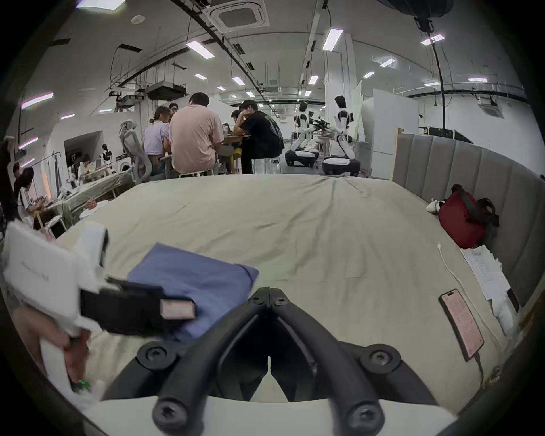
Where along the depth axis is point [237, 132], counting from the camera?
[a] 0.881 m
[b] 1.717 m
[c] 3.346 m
[b] 1.717 m
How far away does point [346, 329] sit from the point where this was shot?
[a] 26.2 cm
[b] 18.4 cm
[b] 18.4 cm
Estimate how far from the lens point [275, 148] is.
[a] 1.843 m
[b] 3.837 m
[a] 1.843 m
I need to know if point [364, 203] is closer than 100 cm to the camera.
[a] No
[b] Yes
[b] Yes
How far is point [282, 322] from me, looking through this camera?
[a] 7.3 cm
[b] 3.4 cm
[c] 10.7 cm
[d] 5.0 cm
[a] 7.3 cm
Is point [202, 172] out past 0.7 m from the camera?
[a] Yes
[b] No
[a] Yes
